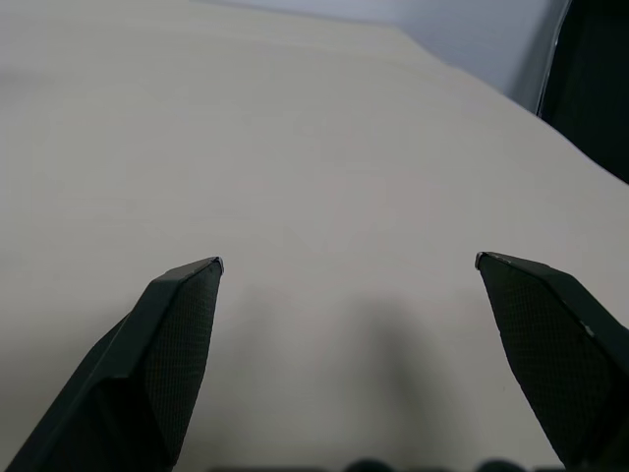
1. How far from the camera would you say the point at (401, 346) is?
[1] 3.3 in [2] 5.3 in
[2] 5.3 in
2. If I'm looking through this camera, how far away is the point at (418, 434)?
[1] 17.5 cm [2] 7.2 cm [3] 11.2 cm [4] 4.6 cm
[3] 11.2 cm
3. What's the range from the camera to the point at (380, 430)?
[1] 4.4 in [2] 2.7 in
[1] 4.4 in
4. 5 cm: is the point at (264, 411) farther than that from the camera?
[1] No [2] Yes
[2] Yes
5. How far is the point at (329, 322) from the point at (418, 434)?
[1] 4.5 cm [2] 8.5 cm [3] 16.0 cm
[1] 4.5 cm
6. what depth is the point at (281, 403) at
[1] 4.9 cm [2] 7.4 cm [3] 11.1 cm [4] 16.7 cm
[3] 11.1 cm
